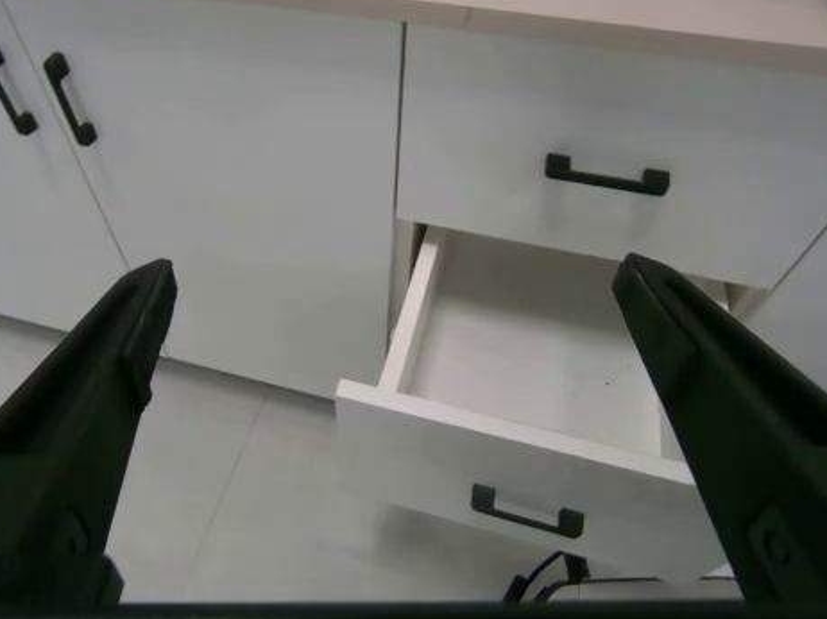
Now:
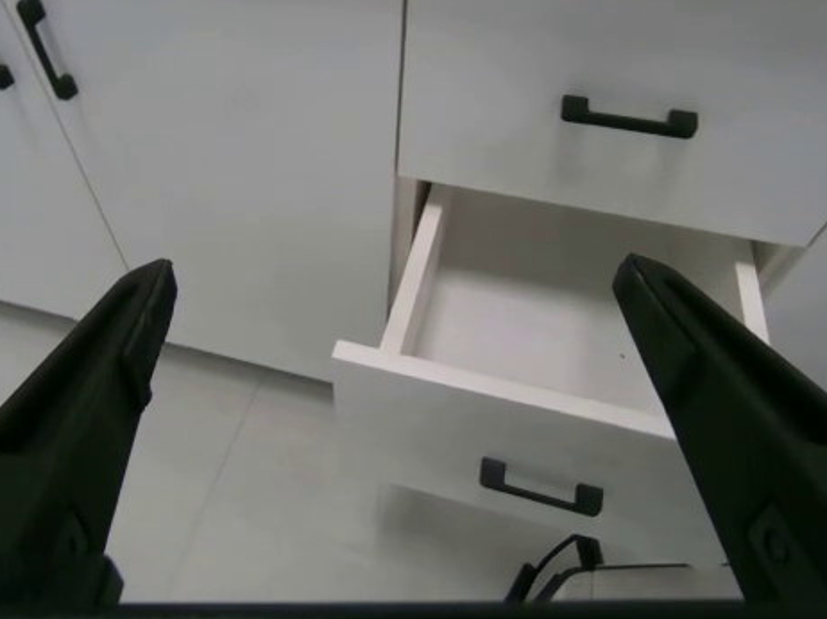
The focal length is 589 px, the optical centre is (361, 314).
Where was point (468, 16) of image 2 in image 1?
[460, 85]
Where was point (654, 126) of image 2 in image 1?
[629, 184]
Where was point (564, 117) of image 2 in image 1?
[548, 174]
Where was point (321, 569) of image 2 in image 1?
[323, 579]
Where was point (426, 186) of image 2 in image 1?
[422, 228]
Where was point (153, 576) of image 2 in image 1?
[161, 584]
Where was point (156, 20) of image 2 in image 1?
[173, 79]
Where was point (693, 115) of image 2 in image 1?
[665, 174]
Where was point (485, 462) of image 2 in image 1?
[476, 488]
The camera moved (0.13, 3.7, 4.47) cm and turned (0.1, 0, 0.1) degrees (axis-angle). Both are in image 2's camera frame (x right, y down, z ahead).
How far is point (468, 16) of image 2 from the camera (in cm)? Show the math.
Match in image 1: (460, 85)
Lens distortion: small
With the camera's turn undone = (460, 85) rotated by (-0.1, 0, -0.1) degrees = (460, 86)
Parallax in y = 86 − 16 = 70 px
Pixels from centre = 86 − 314 = -228 px
Depth = (focal length × move down − pixels from centre × move ahead) ÷ parallax = (589 × 3.7 − (-228) × 4.47) ÷ 70 = (2179.3 − (-1019.16)) ÷ 70 = 3198.46 ÷ 70 = 45.7 cm
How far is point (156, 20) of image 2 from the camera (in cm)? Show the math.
Match in image 1: (173, 79)
Lens distortion: small
With the camera's turn undone = (173, 79) rotated by (-0.1, 0, -0.1) degrees = (173, 81)
Parallax in y = 81 − 20 = 61 px
Pixels from centre = 81 − 314 = -233 px
Depth = (focal length × move down − pixels from centre × move ahead) ÷ parallax = (589 × 3.7 − (-233) × 4.47) ÷ 61 = (2179.3 − (-1041.51)) ÷ 61 = 3220.81 ÷ 61 = 52.8 cm
